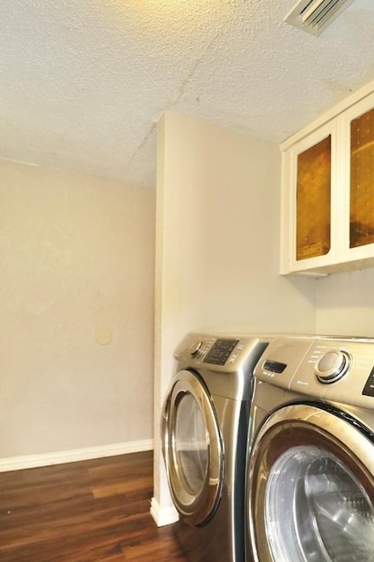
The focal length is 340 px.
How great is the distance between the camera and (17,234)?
264 centimetres

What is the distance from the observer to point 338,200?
1.80 m

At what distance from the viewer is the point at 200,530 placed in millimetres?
1216

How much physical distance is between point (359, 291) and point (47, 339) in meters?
2.23

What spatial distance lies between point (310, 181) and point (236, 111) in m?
0.57

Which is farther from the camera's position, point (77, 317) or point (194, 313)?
point (77, 317)

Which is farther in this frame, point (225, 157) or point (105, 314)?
point (105, 314)

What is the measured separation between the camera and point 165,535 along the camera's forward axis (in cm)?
157

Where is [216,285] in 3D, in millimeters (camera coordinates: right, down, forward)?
(182, 41, 1974)

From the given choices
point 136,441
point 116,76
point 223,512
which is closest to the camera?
point 223,512

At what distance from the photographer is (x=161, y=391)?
177 centimetres

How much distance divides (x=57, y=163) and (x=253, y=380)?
7.61ft

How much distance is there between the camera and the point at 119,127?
2.20 metres

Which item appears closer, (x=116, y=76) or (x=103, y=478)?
(x=116, y=76)

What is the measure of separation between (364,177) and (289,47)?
653 mm

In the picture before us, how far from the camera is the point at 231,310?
1.99 metres

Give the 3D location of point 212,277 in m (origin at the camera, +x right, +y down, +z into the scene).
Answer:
(0.16, 0.00, 1.97)

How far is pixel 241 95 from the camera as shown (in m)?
1.84

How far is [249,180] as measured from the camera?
218 cm

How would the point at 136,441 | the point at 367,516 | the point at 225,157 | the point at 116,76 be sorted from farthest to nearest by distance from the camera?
the point at 136,441 > the point at 225,157 > the point at 116,76 > the point at 367,516

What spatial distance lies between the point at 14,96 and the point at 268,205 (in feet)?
4.88

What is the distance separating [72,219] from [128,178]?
558mm

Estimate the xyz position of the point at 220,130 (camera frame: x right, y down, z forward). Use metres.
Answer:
(0.21, -0.86, 2.13)
